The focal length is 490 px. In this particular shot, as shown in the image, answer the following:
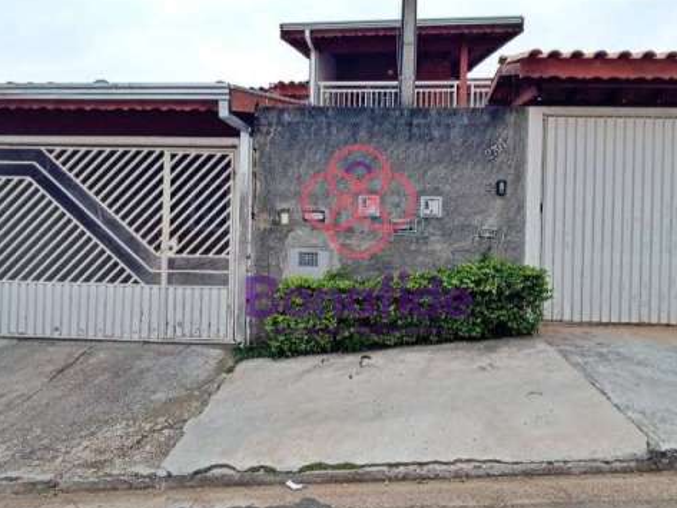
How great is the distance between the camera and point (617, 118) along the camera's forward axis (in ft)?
16.7

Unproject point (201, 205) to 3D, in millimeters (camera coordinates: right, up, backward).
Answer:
(-1513, 543, -5507)

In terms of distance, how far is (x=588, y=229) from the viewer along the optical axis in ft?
16.9

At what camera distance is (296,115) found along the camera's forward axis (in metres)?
5.26

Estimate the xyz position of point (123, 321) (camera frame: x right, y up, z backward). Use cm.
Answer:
(-238, -74, -561)

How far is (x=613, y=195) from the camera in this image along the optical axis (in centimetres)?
511

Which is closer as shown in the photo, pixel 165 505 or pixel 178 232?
pixel 165 505

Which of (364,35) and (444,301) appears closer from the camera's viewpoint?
(444,301)

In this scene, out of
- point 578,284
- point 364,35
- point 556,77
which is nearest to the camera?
point 556,77

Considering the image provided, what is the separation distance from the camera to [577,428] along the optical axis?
3.17m

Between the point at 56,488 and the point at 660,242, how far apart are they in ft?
18.8

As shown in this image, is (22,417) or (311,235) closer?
(22,417)

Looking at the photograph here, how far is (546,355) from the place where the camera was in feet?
14.0

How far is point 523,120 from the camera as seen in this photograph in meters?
5.13

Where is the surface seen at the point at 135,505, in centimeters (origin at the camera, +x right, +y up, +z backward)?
(-116, -145, -293)

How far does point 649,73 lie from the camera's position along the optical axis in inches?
168

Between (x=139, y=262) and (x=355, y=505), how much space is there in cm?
391

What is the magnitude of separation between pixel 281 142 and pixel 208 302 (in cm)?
193

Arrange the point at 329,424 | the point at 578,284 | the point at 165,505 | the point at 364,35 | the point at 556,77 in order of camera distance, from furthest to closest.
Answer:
the point at 364,35
the point at 578,284
the point at 556,77
the point at 329,424
the point at 165,505

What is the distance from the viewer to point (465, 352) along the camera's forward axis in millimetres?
4478

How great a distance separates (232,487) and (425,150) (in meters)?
3.63

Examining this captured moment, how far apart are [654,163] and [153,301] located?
561cm

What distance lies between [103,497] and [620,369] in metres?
3.85
